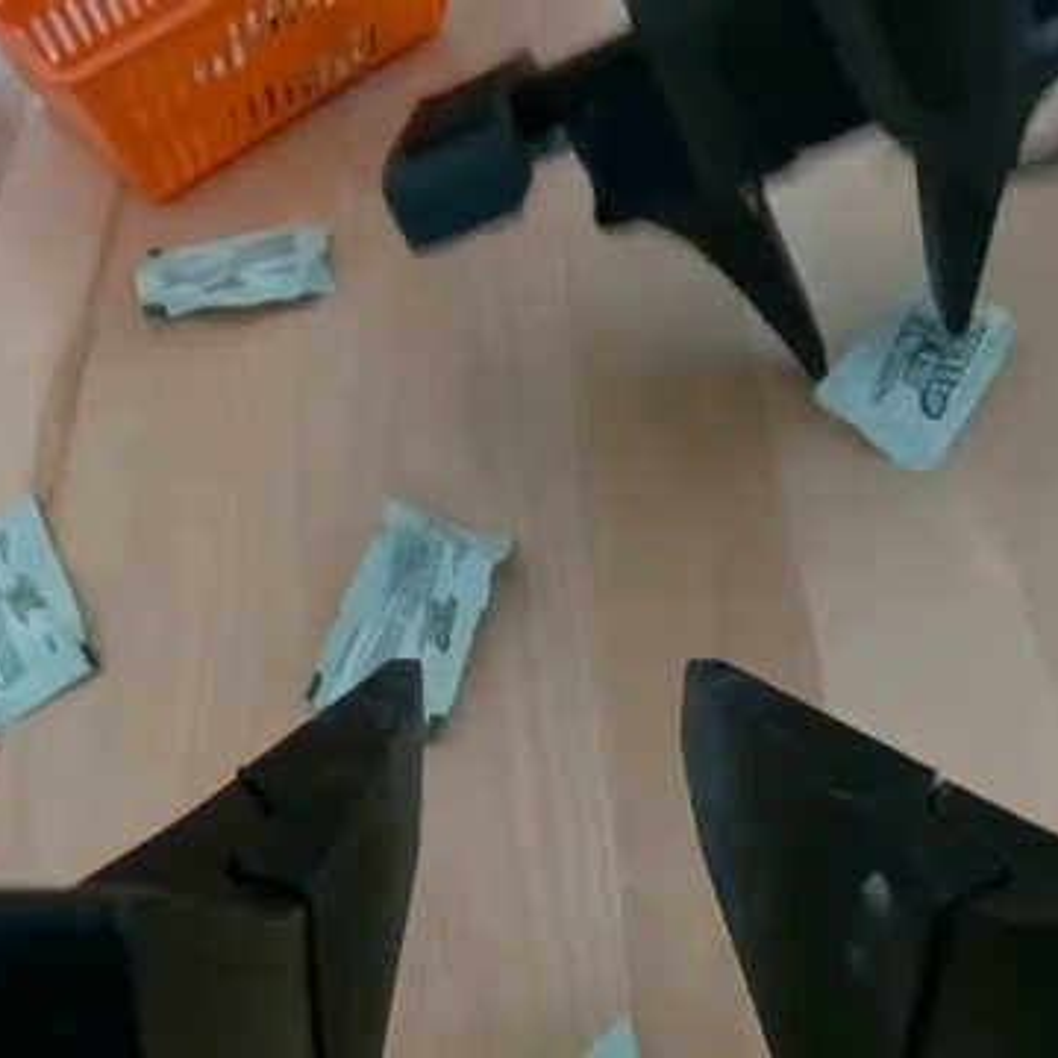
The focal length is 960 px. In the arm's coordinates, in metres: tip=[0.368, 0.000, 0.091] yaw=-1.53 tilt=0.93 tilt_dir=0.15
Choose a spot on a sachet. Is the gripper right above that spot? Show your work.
Sachet: pixel (415, 601)
Spot straight below the gripper: (576, 883)
Gap right in the image ≈ -0.033 m
Gap up in the image ≈ 0.064 m
Image right, in the arm's axes = (cos(yaw), sin(yaw)) = (cos(-1.53), sin(-1.53)) = (0.041, -0.999)
Image up, in the arm's axes = (-sin(yaw), cos(yaw)) = (0.999, 0.041)
Move = gap right * image right + gap up * image up = -0.033 * (0.041, -0.999) + 0.064 * (0.999, 0.041) = (0.063, 0.036) m
New position = tip + move = (0.368, 0.000) + (0.063, 0.036) = (0.431, 0.036) m
Distance to move = sqrt(0.063^2 + 0.036^2) = 0.073 m
Lined up (within 0.02 m)? 0.073 >= 0.02, so no
